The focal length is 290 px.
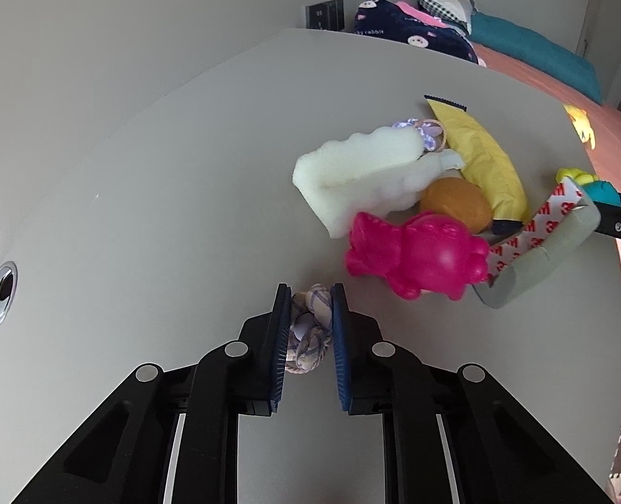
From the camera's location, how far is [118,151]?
21.9cm

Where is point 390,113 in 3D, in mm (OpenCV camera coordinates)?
(71, -123, 230)

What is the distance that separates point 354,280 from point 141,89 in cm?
29.6

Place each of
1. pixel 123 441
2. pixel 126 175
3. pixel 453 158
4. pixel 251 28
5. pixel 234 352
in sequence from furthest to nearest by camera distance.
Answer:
1. pixel 251 28
2. pixel 126 175
3. pixel 453 158
4. pixel 234 352
5. pixel 123 441

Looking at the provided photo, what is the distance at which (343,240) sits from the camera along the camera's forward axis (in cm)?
15.7

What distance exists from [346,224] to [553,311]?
137 millimetres

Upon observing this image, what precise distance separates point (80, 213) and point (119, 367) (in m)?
0.14

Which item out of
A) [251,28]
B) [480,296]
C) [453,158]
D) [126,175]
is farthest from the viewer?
[251,28]

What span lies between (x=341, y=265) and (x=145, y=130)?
234 mm

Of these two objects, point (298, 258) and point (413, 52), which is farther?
point (413, 52)

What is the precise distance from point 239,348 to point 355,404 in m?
0.04

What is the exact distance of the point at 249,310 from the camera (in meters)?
0.14

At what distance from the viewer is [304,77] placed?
0.906 feet

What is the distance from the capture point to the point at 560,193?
4.28 inches

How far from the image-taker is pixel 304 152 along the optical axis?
199mm

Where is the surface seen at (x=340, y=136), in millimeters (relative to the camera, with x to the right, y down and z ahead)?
(23, -89, 210)

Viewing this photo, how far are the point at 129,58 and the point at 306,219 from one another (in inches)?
10.15

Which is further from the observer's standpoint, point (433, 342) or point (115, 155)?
point (115, 155)

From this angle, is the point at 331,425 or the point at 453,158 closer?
the point at 331,425

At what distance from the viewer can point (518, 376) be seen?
0.11 meters

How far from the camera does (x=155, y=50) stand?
0.23m

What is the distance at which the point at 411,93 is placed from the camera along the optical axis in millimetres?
253

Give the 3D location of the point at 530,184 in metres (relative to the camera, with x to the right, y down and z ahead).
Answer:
(0.179, -0.051, 0.181)
